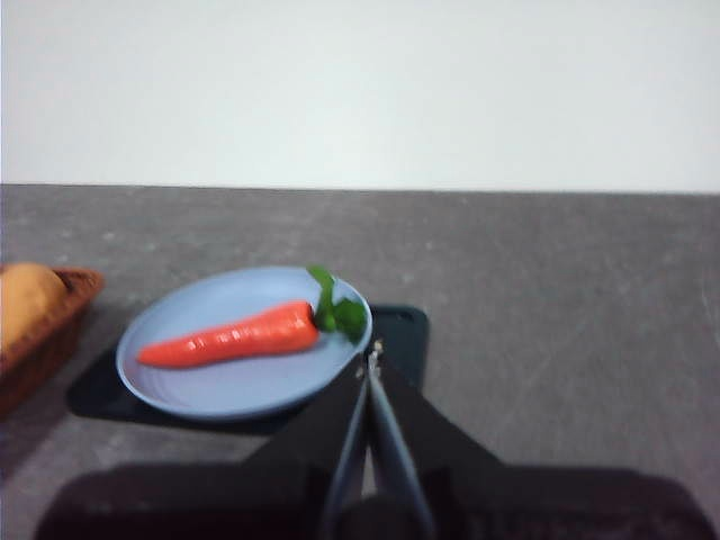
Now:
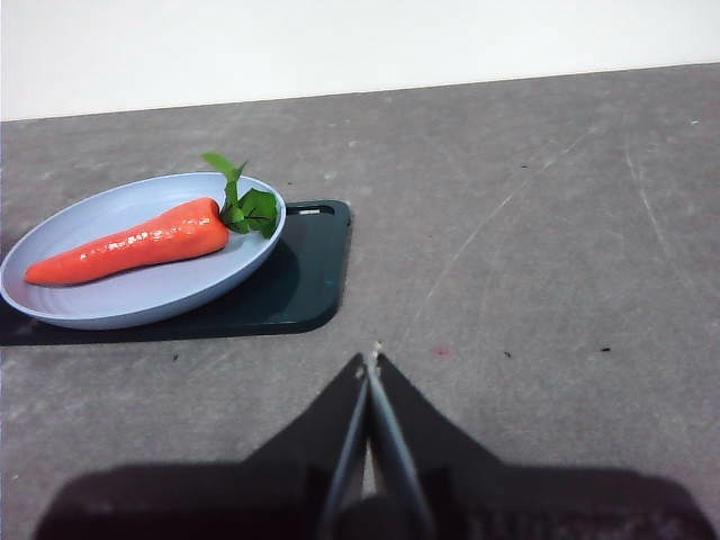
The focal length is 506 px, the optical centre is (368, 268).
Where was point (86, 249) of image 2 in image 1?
[194, 337]
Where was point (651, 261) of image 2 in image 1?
out of view
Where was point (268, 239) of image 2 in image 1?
[354, 345]
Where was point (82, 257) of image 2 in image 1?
[191, 345]
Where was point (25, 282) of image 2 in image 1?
[137, 362]
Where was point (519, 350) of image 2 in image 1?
hidden
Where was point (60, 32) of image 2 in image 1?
[177, 116]
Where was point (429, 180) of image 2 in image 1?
[503, 294]
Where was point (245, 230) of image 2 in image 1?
[332, 330]
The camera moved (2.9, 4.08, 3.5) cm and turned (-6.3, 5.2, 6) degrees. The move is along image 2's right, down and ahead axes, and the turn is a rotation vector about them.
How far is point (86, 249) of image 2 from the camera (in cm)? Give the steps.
Match in image 1: (194, 337)
Lens distortion: small
With the camera's turn undone = (194, 337) rotated by (6.3, -5.2, -6) degrees = (149, 303)
Parallax in x = 149 − 86 = 63 px
Pixels from centre = 149 − 368 = -219 px
Depth = (focal length × move right − pixels from centre × move ahead) ÷ parallax = (506 × 2.9 − (-219) × 3.5) ÷ 63 = (1467.4 − (-766.5)) ÷ 63 = 2233.9 ÷ 63 = 35.5 cm
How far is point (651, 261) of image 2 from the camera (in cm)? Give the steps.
Match in image 1: out of view, so can't triangulate
Depth by eye ≈ 33.9 cm
